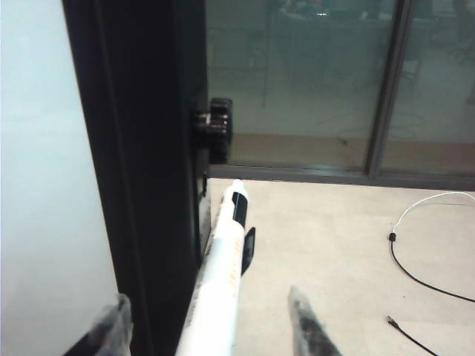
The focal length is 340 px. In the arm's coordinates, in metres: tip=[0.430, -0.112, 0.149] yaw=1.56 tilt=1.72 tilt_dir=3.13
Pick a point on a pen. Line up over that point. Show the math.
Pen: pixel (217, 285)
Spot straight below the gripper: (210, 320)
Offset right in the picture ≈ 0.000 m
Offset up in the picture ≈ 0.015 m
Picture right, in the arm's axes = (cos(yaw), sin(yaw)) = (cos(1.56), sin(1.56)) = (0.011, 1.000)
Picture up, in the arm's axes = (-sin(yaw), cos(yaw)) = (-1.000, 0.011)
Move = offset right * picture right + offset up * picture up = 0.000 * (0.011, 1.000) + 0.015 * (-1.000, 0.011) = (-0.015, 0.000) m
New position = tip + move = (0.430, -0.112) + (-0.015, 0.000) = (0.415, -0.112) m
Length of the move = sqrt((-0.015)^2 + 0.000^2) = 0.015 m
Lined up already (within 0.02 m)? 0.015 < 0.02, so yes
